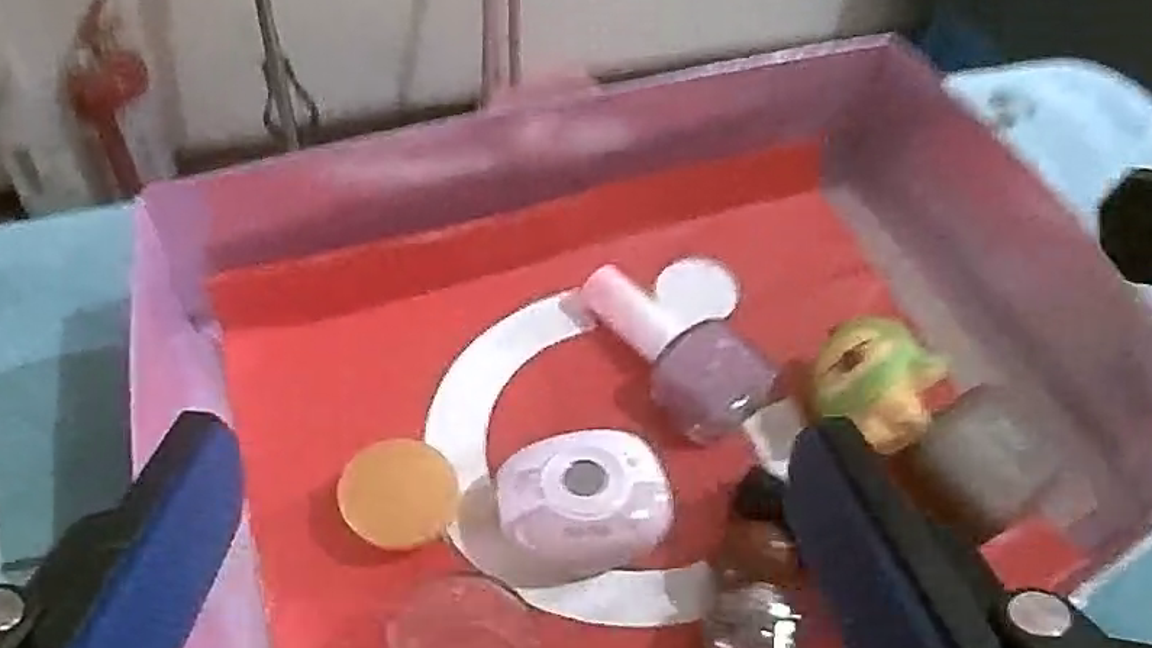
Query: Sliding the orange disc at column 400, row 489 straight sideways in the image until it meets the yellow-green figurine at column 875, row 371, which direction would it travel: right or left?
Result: right
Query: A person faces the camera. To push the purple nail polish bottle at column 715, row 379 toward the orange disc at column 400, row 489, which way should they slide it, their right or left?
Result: right
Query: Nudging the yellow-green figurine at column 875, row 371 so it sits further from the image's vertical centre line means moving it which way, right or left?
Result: right
